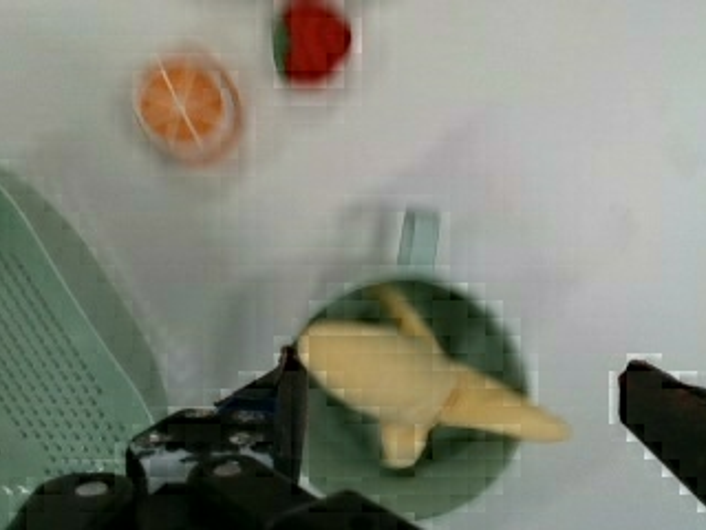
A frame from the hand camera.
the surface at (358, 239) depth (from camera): 387 millimetres.
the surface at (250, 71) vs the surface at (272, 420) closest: The surface at (272, 420).
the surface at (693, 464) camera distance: 142 millimetres.
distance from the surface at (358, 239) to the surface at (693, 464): 259 millimetres.
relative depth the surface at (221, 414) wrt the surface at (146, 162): -264 millimetres.
